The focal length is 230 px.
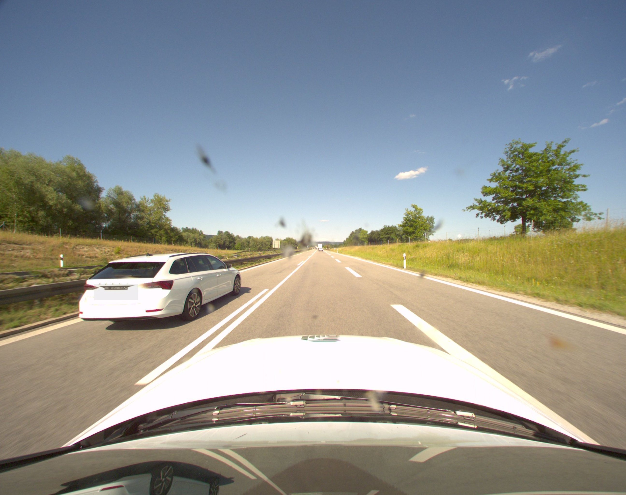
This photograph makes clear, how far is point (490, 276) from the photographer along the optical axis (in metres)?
11.9

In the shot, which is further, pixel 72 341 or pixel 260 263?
pixel 260 263

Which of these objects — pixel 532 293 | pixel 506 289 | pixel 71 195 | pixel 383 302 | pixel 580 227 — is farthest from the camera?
pixel 71 195

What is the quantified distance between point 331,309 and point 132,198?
218ft

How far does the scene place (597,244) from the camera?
1038 centimetres

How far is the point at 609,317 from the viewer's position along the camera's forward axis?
4953 millimetres

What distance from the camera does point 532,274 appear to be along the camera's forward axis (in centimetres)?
1083

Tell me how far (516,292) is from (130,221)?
7101 cm

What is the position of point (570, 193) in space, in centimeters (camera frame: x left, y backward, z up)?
(-1897, -1758, 389)

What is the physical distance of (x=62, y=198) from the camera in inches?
1347

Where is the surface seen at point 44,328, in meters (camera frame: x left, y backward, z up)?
(2.80, -2.40, -0.83)

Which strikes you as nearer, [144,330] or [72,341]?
[72,341]

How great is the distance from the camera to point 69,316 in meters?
2.63

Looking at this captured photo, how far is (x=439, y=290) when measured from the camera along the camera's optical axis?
314 inches

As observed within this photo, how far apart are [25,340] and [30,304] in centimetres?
35

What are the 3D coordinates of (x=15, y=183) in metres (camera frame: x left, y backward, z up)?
(39.03, -30.27, 7.93)

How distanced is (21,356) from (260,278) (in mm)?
9966

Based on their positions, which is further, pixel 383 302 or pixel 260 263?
pixel 260 263

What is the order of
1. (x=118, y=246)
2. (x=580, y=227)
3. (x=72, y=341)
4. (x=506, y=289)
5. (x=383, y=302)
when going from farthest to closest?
(x=118, y=246), (x=580, y=227), (x=506, y=289), (x=383, y=302), (x=72, y=341)

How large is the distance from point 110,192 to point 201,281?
221 feet

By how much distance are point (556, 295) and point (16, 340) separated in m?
10.9

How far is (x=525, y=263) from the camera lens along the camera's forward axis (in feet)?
39.4

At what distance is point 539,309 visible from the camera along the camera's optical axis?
5503mm
